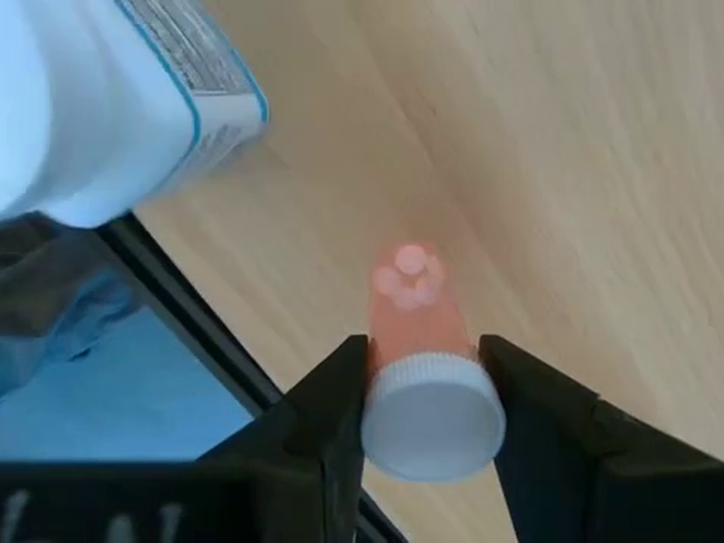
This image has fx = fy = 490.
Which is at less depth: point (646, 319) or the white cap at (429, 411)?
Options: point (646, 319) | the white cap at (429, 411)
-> the white cap at (429, 411)
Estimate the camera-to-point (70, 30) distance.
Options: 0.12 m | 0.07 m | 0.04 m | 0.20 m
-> 0.07 m
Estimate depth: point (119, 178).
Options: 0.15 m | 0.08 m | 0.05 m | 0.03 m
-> 0.08 m
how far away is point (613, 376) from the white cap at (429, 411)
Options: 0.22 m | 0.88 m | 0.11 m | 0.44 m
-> 0.11 m
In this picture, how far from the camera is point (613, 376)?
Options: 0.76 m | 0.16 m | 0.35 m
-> 0.16 m
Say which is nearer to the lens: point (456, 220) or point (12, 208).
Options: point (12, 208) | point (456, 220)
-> point (12, 208)
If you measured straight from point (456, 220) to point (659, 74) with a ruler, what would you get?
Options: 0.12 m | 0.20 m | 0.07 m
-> 0.07 m
